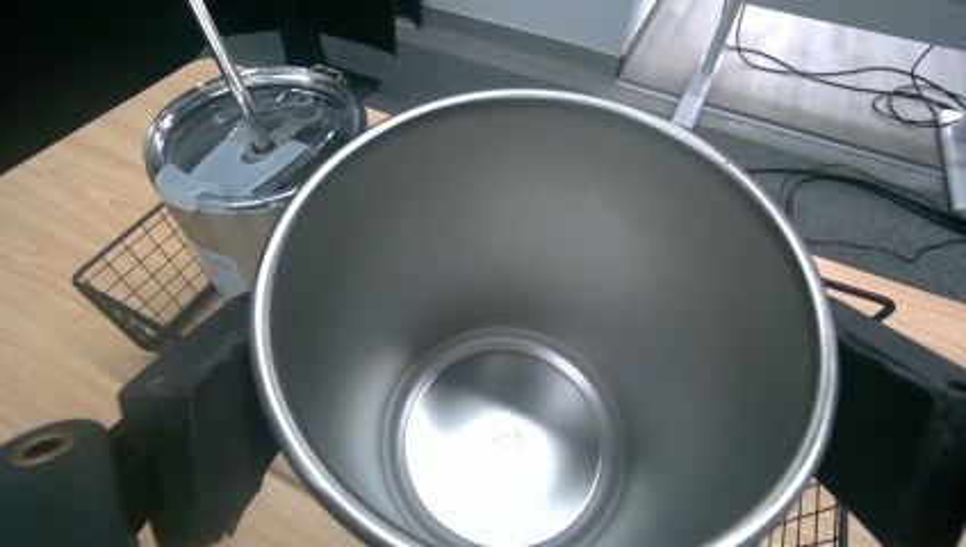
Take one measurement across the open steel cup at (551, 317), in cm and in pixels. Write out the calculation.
Physical span ~ 7.8 cm
Opposite edges: (251, 317), (830, 317)
Span in the image = 830 - 251 = 579 px
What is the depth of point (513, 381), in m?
0.12
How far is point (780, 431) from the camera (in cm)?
6.8
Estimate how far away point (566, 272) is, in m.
0.10
